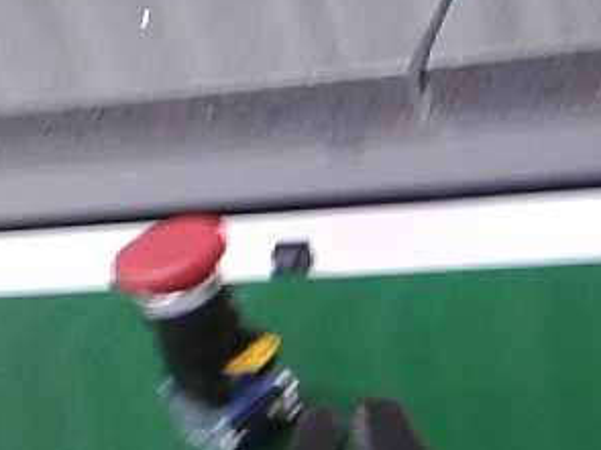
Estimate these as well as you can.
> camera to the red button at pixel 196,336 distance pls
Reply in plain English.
It's about 309 millimeters away.
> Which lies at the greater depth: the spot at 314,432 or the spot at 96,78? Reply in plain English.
The more distant is the spot at 96,78.
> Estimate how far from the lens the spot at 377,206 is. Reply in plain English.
I'd estimate 608 millimeters.
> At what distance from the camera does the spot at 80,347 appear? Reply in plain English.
416 millimeters from the camera.
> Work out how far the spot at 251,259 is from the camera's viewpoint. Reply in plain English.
The spot at 251,259 sits about 585 millimeters away.
